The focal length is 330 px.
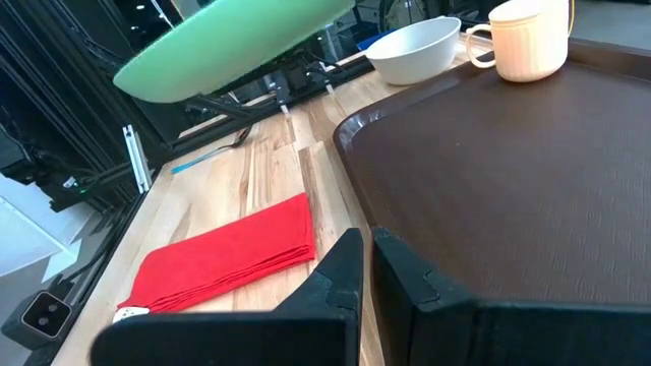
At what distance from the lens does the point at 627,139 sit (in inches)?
11.87

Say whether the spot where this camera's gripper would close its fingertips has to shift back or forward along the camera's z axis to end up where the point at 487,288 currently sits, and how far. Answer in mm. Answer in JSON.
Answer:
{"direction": "forward", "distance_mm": 133}

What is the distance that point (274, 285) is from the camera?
0.328m

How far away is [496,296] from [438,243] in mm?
66

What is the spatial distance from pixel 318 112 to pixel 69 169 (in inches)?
23.72

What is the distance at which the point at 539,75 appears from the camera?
16.69 inches

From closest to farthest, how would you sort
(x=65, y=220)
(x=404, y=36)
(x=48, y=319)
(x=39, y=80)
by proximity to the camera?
1. (x=48, y=319)
2. (x=404, y=36)
3. (x=39, y=80)
4. (x=65, y=220)

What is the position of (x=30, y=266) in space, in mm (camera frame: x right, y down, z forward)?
(-2530, 701, 2742)

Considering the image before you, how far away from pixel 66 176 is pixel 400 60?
2.562 feet

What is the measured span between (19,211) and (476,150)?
10.986 ft

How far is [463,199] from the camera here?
0.320 meters

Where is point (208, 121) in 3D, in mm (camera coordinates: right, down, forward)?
(-312, -155, 830)

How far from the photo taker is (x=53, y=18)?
0.580 meters

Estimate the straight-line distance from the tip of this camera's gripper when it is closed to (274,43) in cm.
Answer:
15.0

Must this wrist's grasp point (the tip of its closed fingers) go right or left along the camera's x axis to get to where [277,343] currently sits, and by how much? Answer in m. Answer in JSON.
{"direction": "left", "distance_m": 0.016}

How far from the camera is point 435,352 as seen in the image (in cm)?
5.1

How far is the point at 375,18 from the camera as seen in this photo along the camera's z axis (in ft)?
11.140

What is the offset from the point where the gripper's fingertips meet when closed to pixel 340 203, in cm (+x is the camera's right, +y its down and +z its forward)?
(-0.1, 0.6, 28.3)

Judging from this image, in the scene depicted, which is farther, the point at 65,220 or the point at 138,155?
the point at 65,220

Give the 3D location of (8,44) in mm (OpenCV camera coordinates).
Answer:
(-2056, -883, 2090)

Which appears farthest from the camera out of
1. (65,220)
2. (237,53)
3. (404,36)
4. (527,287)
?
(65,220)

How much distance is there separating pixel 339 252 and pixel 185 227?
0.458 meters

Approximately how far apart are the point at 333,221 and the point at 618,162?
0.886 feet

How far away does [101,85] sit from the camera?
2.135 ft

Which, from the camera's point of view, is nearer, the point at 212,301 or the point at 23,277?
the point at 212,301

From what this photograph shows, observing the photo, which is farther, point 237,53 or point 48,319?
point 48,319

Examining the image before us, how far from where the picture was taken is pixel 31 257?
2.696 m
